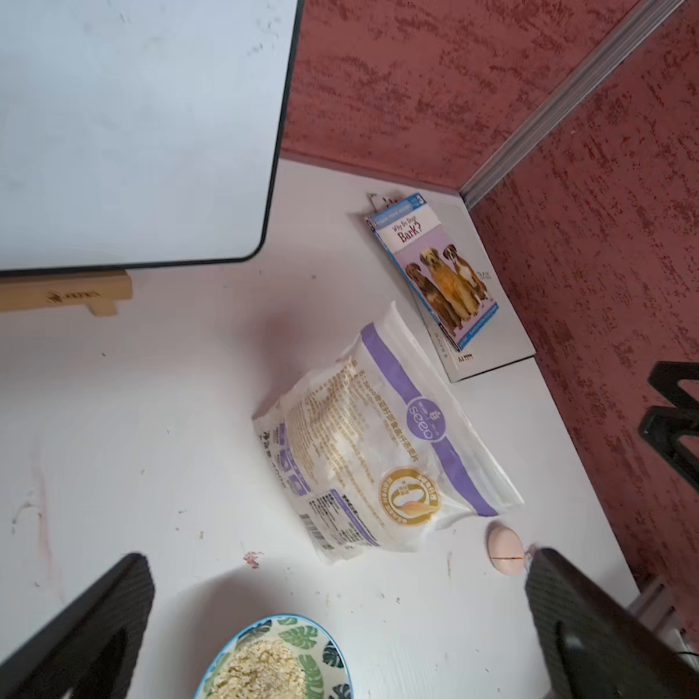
The bag located at (378, 460) sideways from the fingers: how far in inches? Leave out the unit. Count right as positive.
Answer: 1
Is the bowl located at (275, 659) positioned to the left or right of the gripper in this frame?
Answer: left
Give me the range from the camera to the bowl located at (275, 659). In inches, please. Leave out the unit.
Answer: 12
How deep is the bag located at (378, 460) relative to the fingertips, in the gripper's pointing direction in inches? Leave out the unit.
Answer: 6
